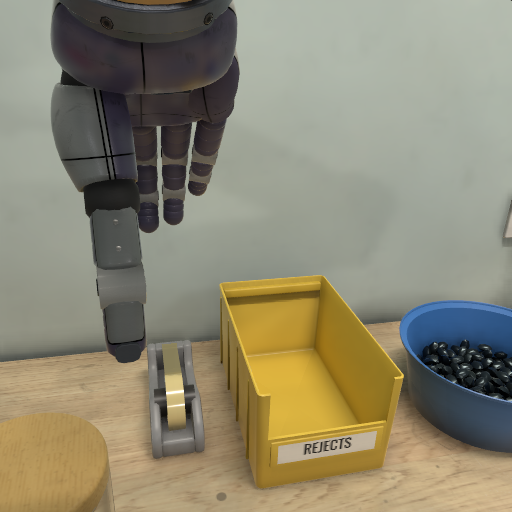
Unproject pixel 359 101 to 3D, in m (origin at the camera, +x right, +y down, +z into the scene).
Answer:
(0.142, -0.211, 0.661)

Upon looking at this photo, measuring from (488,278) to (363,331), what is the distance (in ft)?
1.30

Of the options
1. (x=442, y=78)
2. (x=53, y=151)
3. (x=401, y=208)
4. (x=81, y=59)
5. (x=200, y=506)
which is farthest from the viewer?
(x=401, y=208)

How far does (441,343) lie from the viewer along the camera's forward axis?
0.69 metres

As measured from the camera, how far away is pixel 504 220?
2.612ft

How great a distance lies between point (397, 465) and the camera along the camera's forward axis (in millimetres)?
533

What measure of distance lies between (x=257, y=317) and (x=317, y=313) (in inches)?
3.53

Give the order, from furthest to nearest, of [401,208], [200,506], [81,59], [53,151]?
[401,208]
[53,151]
[200,506]
[81,59]

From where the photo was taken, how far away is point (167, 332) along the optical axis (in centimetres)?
73.8

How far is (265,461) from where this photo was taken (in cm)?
48.1

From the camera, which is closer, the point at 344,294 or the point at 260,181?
the point at 260,181

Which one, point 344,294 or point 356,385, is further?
point 344,294

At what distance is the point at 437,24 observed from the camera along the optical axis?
0.64 m

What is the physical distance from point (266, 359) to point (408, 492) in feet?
0.86

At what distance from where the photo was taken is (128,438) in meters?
0.56

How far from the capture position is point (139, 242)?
18.6 cm

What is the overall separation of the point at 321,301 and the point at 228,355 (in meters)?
0.16

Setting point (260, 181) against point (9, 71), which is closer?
point (9, 71)

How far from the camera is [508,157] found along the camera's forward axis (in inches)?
29.52

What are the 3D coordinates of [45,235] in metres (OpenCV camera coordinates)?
(-0.278, -0.027, 0.638)

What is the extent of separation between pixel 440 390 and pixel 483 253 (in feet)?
1.16

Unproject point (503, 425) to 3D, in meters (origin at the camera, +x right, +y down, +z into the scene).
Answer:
(0.269, 0.184, 0.525)

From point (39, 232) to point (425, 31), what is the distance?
57.7 cm
